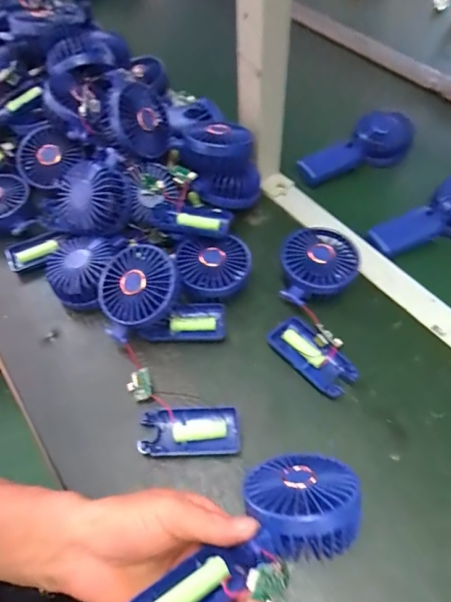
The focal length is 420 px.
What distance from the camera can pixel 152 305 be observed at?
43.4 cm

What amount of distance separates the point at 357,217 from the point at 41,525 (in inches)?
23.67

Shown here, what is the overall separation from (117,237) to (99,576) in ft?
1.135

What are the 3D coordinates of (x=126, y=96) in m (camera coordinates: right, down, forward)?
(-0.118, -0.245, 0.504)

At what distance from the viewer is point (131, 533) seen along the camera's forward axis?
0.929 feet

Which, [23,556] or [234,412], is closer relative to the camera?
[23,556]

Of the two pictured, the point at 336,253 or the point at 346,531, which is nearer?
the point at 346,531

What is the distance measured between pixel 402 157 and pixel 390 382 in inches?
15.61

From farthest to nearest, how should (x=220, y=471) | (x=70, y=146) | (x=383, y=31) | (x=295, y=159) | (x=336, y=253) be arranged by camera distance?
(x=383, y=31) → (x=295, y=159) → (x=70, y=146) → (x=336, y=253) → (x=220, y=471)

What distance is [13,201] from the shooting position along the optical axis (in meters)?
0.539

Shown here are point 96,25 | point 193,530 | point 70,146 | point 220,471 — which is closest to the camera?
point 193,530

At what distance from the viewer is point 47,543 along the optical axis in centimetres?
29.4

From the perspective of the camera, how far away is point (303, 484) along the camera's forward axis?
0.313 meters

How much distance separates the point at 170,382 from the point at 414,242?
1.166 ft

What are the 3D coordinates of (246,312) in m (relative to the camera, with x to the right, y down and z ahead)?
(0.024, 0.013, 0.477)

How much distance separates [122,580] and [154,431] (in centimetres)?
13.6

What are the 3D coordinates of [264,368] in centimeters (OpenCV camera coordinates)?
(4.2, 7.1, 44.7)

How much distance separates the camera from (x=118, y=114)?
0.483 metres

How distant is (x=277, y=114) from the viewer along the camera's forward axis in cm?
53.6

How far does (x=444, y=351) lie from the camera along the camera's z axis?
1.487ft

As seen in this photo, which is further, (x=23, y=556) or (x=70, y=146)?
(x=70, y=146)

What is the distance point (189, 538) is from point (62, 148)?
0.499 meters

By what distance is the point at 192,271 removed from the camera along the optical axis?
1.592ft
